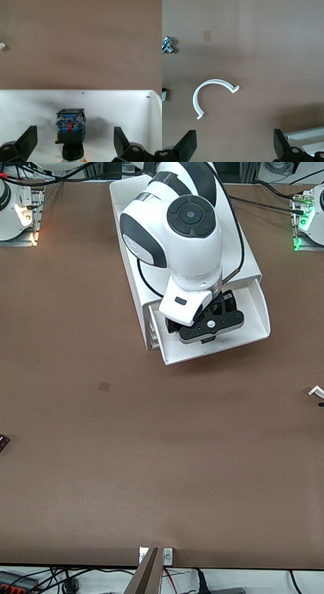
**Question:** What's the z-distance of the yellow button at column 71, row 123 from the camera? Roughly is fine.
**Answer:** 18 cm

**Question:** What's the z-distance of the drawer at column 17, row 108 from the camera? Roughly is fine.
**Answer:** 23 cm

**Question:** The drawer at column 17, row 108 is the target. How far do I shift sideways and vertically to align? Roughly is fine.
**Answer:** Left 11 cm, up 0 cm

